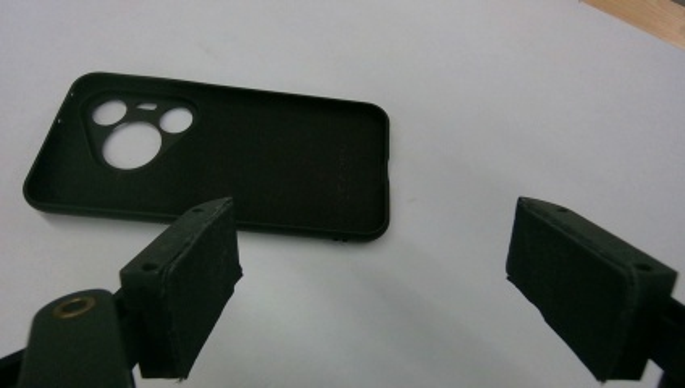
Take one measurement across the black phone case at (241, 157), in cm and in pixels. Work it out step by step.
Physical span: about 17.2 cm
Edges: (45, 139), (386, 171)
Span in pixels = sqrt((386 - 45)^2 + (171 - 139)^2) = 342 px
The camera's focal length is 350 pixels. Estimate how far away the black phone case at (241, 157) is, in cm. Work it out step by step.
Depth = focal length * physical span / span in pixels = 350 * 17.2 / 342 = 17.6 cm
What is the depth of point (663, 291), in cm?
6.2
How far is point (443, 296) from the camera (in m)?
0.161
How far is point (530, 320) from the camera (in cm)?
16.0
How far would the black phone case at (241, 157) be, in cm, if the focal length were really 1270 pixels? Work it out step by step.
Depth = focal length * physical span / span in pixels = 1270 * 17.2 / 342 = 63.9 cm
